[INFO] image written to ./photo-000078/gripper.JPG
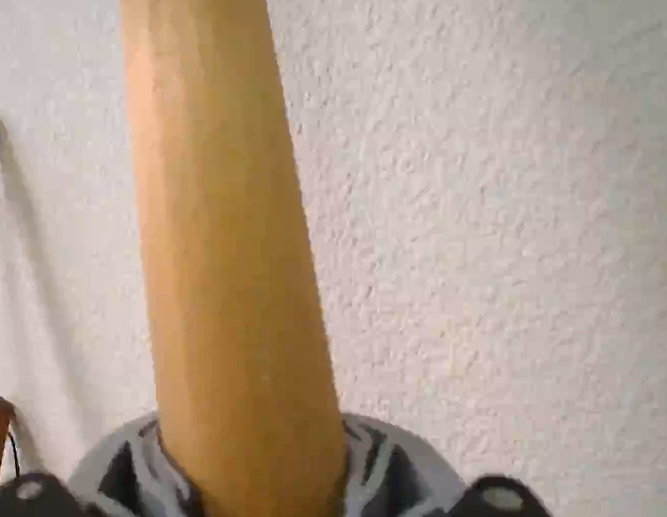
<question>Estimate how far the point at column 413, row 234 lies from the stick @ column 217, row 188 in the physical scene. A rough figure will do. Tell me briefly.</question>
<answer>Best guess: 0.14 m.</answer>
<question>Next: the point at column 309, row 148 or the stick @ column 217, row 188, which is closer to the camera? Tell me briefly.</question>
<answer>The stick @ column 217, row 188, I think.</answer>
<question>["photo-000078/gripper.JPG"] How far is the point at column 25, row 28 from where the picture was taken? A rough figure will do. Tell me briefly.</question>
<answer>Roughly 0.31 m.</answer>
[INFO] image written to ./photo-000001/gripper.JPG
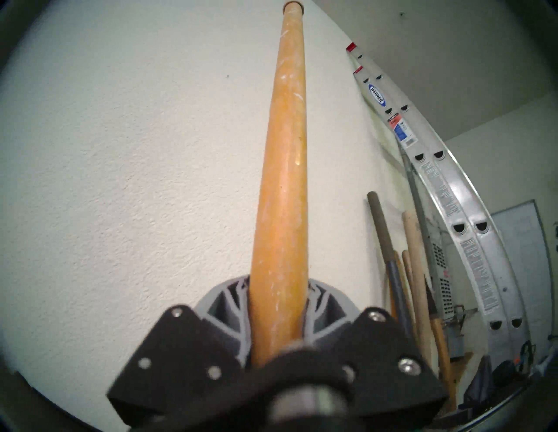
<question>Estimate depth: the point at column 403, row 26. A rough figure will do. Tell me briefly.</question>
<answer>Close to 1.39 m.</answer>
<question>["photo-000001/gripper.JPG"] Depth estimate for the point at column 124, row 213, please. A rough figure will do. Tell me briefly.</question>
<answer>About 0.25 m from the camera.</answer>
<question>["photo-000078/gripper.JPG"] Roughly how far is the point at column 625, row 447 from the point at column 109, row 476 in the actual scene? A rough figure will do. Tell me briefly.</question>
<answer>About 0.19 m apart.</answer>
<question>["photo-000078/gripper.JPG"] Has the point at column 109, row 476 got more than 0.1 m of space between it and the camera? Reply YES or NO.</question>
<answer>NO.</answer>
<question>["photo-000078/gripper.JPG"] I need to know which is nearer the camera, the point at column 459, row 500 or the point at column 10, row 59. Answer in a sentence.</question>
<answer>The point at column 459, row 500 is closest.</answer>
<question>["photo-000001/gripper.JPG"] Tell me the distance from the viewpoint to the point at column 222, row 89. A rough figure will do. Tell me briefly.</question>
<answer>Depth: 0.42 m.</answer>
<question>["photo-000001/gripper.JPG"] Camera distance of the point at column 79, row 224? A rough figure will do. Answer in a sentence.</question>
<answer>I'd say 0.21 m.</answer>
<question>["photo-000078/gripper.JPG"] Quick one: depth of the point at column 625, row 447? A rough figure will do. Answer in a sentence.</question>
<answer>The camera is 0.18 m from the point at column 625, row 447.</answer>
